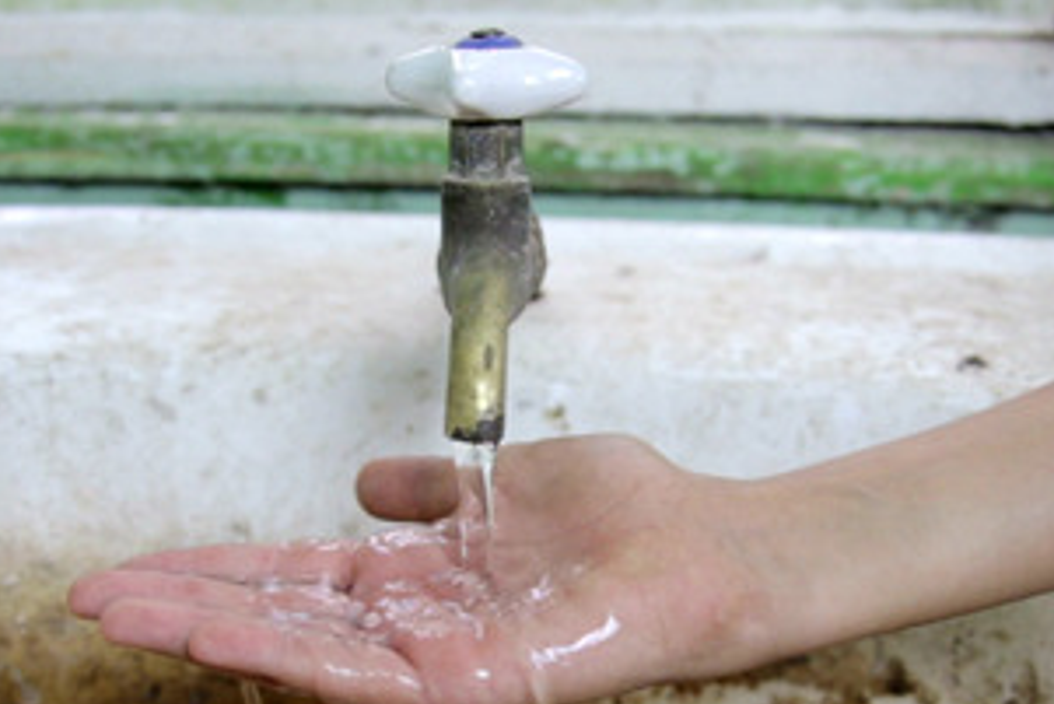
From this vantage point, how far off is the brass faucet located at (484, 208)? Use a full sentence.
In camera coordinates, the brass faucet located at (484, 208) has a depth of 776 millimeters.
